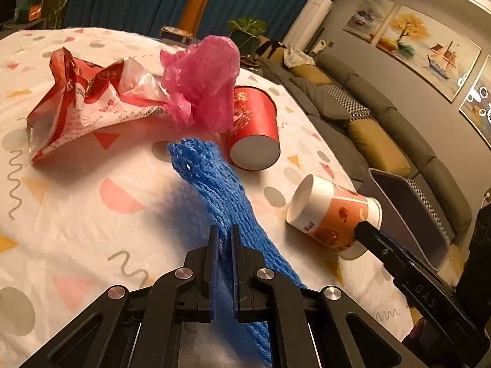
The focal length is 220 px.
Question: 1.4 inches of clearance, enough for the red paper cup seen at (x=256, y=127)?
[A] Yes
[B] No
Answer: [B] No

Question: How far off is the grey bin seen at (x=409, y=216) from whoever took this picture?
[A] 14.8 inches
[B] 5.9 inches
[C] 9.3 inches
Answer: [A] 14.8 inches

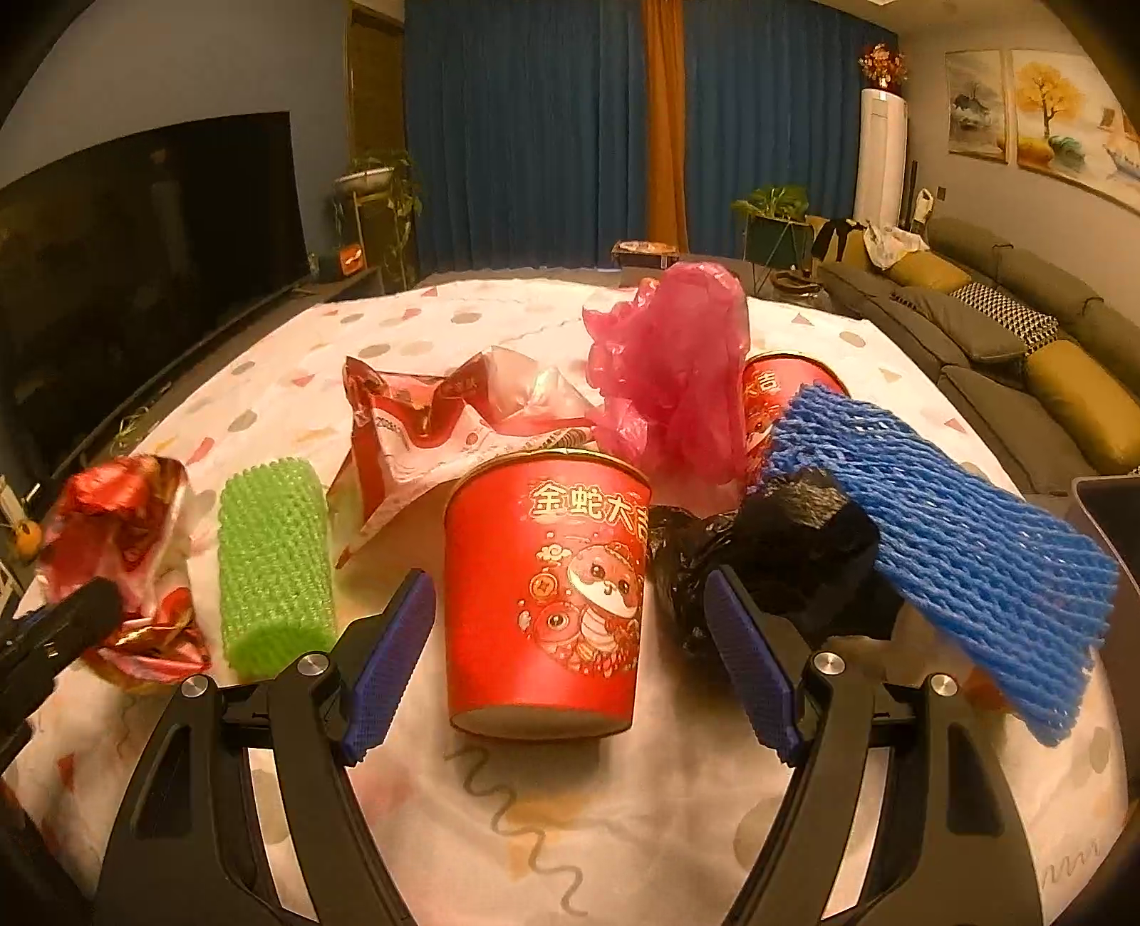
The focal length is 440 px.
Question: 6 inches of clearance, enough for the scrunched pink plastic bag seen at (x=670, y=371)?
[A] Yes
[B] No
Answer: [A] Yes

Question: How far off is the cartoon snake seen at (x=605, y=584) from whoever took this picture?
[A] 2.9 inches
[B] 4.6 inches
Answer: [B] 4.6 inches

